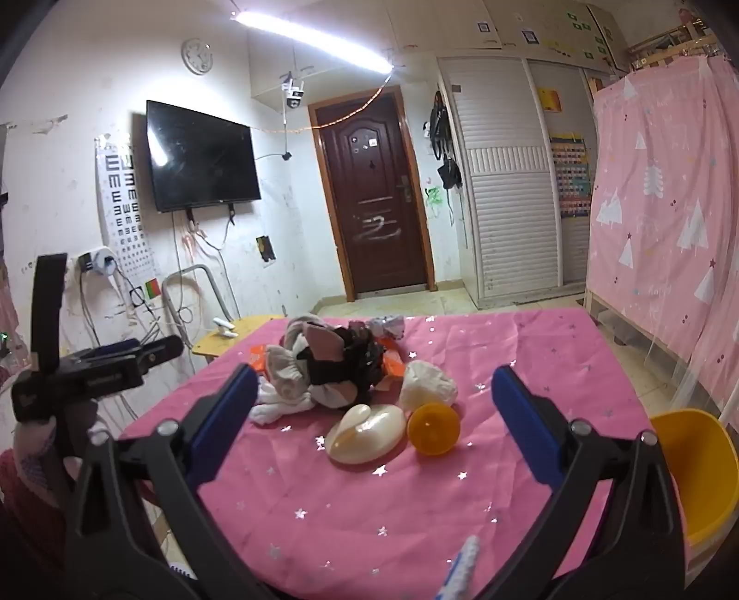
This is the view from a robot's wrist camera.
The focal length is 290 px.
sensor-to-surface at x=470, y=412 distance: 23 cm
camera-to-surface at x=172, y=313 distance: 100 cm
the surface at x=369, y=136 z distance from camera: 245 cm
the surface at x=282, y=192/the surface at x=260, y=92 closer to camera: the surface at x=260, y=92
